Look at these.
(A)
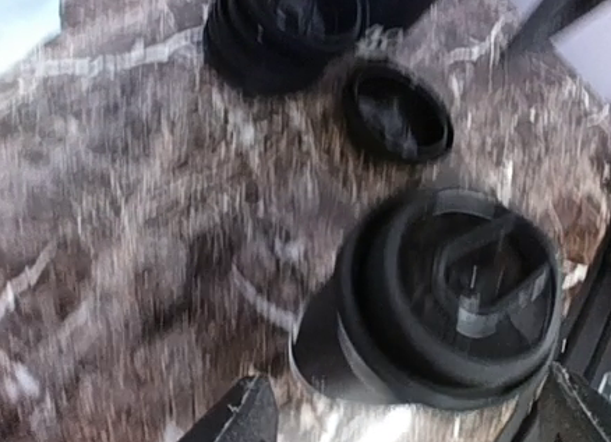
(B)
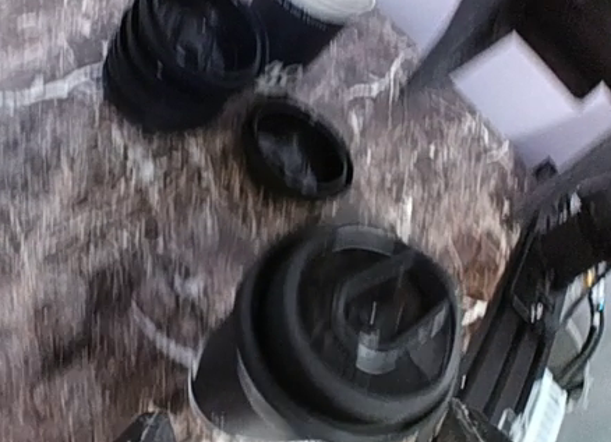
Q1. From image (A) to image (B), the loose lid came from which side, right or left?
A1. Right.

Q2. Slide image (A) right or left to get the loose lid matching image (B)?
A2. Left.

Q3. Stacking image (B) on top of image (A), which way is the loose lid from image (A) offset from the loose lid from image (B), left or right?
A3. Right.

